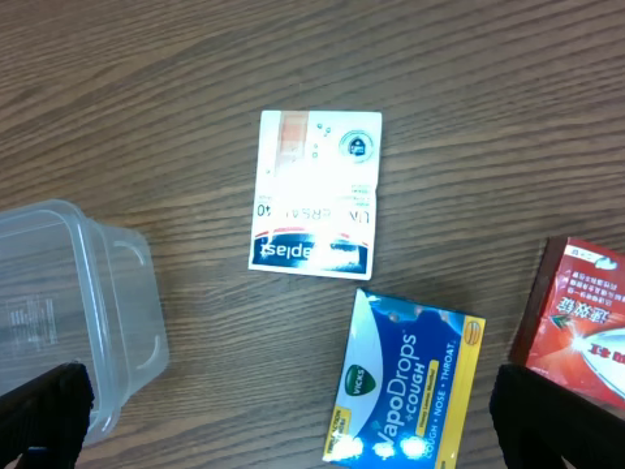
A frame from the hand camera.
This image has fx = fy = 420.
(1) What's the remaining forward stroke to the red box seen at (606, 305)? [centimeters] Reply in plain English.
Solution: Roughly 14 centimetres ahead of the tips.
(2) fingertips to the container seen at (16, 292) under 50 centimetres? Write 1 for yes and 0 for no.
Solution: 1
(3) In the photo, does the red box seen at (606, 305) appear to the left of the hand? Write 1 for yes and 0 for no.
Solution: 0
